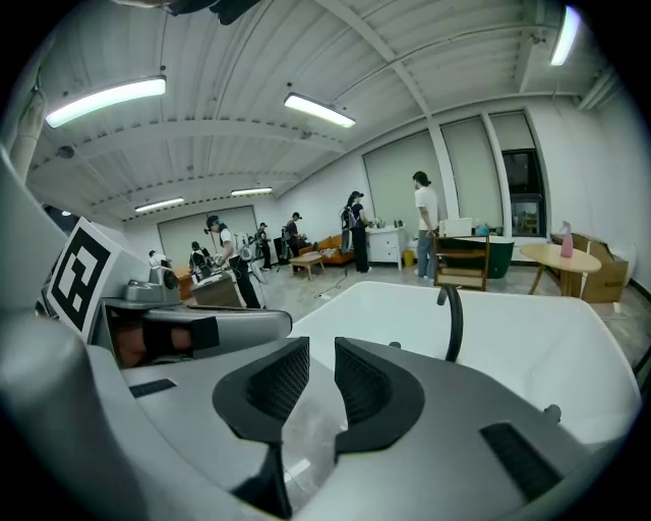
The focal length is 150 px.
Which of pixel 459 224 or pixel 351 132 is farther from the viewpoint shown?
pixel 351 132

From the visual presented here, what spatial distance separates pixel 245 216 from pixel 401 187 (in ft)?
15.37

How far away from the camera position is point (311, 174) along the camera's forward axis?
402.8 centimetres

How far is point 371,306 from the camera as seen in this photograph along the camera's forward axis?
1042 millimetres

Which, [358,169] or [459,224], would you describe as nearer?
[459,224]

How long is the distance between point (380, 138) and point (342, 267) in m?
2.86

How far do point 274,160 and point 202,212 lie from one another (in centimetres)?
285.1

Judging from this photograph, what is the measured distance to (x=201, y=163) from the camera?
2.10 m

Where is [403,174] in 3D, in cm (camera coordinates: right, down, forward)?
(151.4, -168.1, 254.2)

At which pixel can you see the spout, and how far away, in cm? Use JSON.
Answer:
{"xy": [454, 320], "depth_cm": 20.8}

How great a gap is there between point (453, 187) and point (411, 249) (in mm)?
1341

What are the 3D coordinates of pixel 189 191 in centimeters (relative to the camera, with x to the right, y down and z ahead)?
(-345.4, -179.4, 298.7)

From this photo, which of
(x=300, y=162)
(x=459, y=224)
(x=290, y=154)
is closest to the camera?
(x=459, y=224)

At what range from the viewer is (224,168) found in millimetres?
2619

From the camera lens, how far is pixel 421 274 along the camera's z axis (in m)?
2.04

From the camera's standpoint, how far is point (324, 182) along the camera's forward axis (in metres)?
3.83

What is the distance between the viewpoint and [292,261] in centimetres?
321.3

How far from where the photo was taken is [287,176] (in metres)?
3.85
